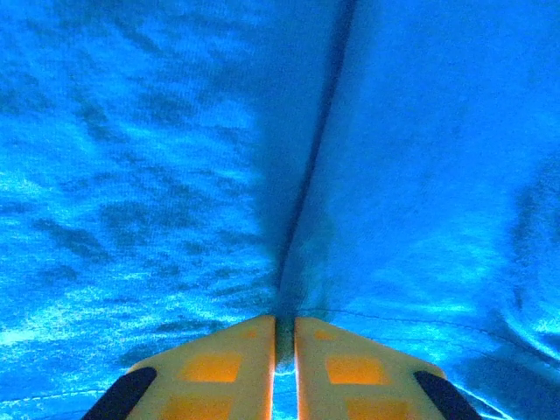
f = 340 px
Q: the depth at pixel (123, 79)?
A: 6.6 centimeters
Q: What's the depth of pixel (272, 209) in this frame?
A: 8.2 centimeters
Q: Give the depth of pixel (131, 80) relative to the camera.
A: 6.6 centimeters
